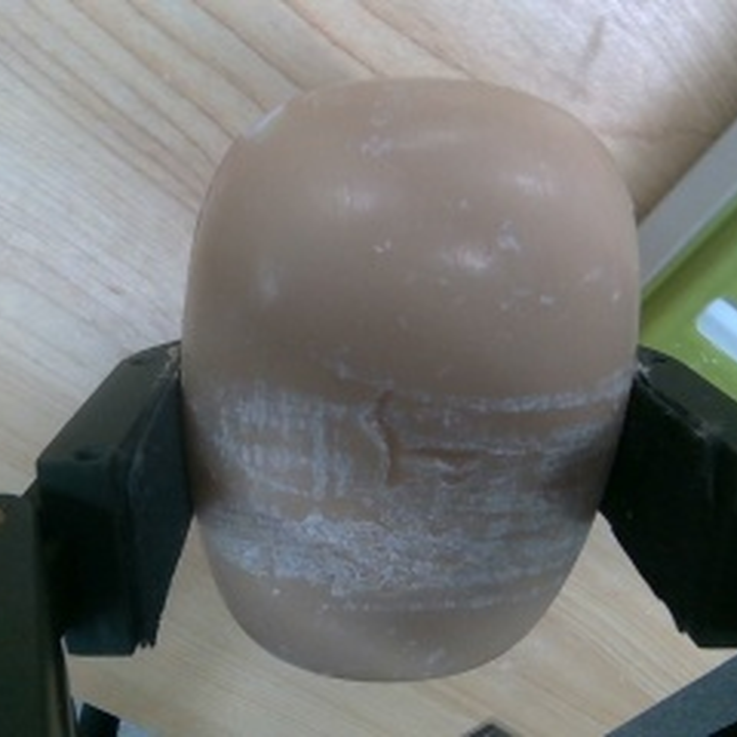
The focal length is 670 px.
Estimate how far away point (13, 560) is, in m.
0.06
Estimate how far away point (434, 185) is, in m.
0.07
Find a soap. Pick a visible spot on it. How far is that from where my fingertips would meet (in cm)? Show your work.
Where the fingertips would meet: pixel (407, 406), depth ≈ 11.2 cm
Soap: pixel (406, 348), depth ≈ 7.1 cm
Forward = object depth - fingertip depth = 7.1 - 11.2 = -4.1 cm
Right of the fingertips ≈ -0.3 cm
Down from the fingertips ≈ -0.9 cm
Straight-line distance = sqrt(forward^2 + right^2 + down^2) = sqrt((-4.1)^2 + (-0.3)^2 + (-0.9)^2) = 4.2 cm
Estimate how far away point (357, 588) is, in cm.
8.3
